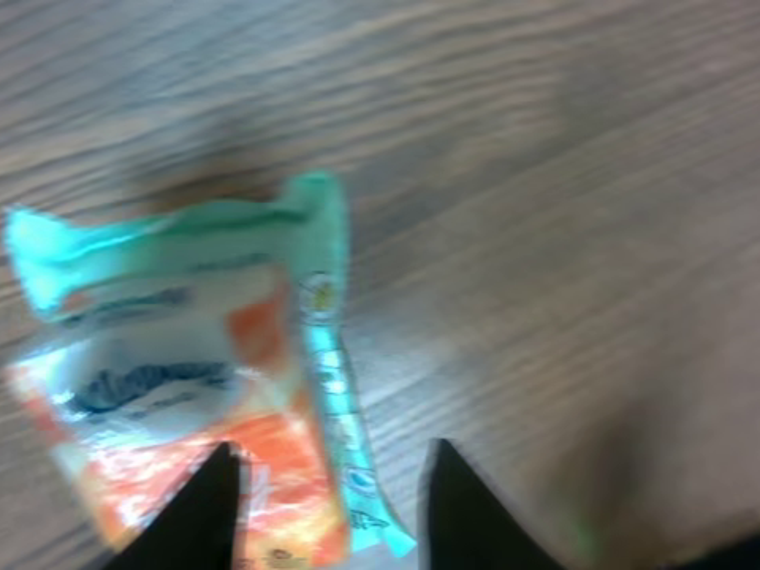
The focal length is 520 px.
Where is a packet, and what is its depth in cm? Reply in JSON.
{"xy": [182, 358], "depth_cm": 9.7}
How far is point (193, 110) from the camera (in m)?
0.207
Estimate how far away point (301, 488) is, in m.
0.113
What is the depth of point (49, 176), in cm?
20.6
